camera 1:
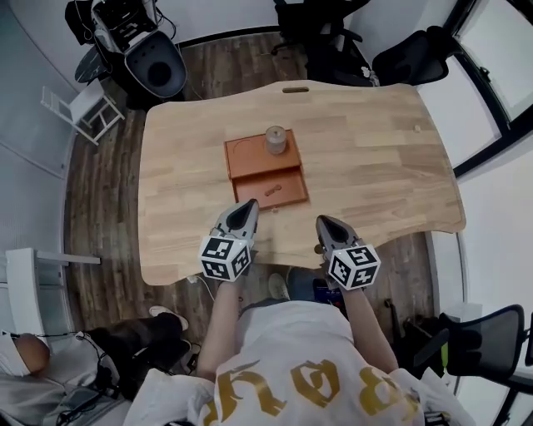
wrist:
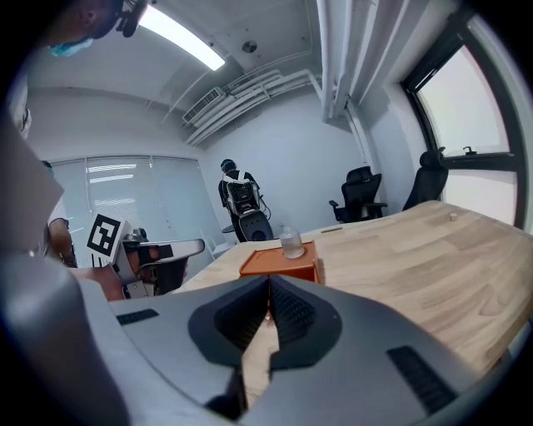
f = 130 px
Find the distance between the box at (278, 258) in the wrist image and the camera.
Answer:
0.41 meters.
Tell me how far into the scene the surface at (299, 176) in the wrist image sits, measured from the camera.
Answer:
2.11 meters.
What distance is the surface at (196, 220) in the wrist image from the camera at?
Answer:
2.28 meters.
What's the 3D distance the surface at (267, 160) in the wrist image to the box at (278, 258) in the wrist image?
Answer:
2.15 meters.
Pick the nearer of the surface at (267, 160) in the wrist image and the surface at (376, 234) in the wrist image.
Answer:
The surface at (376, 234) in the wrist image.
